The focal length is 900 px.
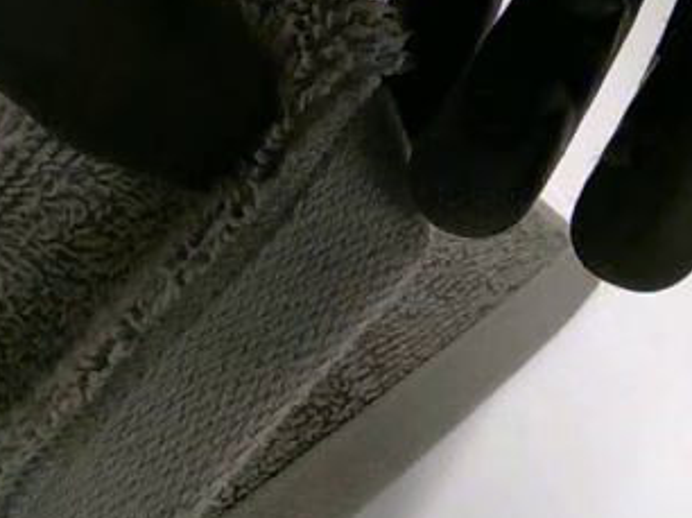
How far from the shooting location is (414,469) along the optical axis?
209 mm

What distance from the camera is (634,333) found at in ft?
0.971

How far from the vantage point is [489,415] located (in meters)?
0.233

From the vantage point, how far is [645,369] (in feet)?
0.940

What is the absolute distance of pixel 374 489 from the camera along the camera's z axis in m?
0.199

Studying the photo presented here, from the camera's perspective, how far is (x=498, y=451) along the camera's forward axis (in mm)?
227

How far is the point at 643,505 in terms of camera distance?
0.245 meters

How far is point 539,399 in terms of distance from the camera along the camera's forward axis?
0.814 ft
